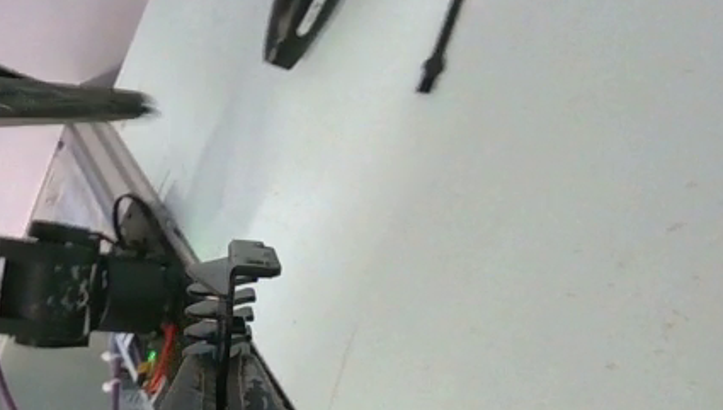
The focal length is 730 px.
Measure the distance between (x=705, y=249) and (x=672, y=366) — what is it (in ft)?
0.156

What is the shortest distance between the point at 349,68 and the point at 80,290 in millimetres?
233

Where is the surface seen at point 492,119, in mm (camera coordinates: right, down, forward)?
(63, -42, 392)

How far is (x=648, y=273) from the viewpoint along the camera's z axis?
324 mm

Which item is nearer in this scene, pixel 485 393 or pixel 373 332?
pixel 485 393

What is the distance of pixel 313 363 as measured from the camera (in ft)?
1.481

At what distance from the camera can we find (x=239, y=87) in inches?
21.93

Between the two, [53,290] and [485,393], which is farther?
[53,290]

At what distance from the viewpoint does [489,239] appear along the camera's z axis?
380mm

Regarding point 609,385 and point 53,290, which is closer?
point 609,385

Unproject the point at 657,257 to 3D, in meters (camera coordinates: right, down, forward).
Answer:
(0.118, 0.023, 0.324)

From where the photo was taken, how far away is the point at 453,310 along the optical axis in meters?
0.388

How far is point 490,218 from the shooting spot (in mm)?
381

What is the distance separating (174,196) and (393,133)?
239 mm

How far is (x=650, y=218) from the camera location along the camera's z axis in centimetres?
32.8

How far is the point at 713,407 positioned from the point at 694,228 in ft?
0.228

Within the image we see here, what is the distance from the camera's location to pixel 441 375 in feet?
1.261
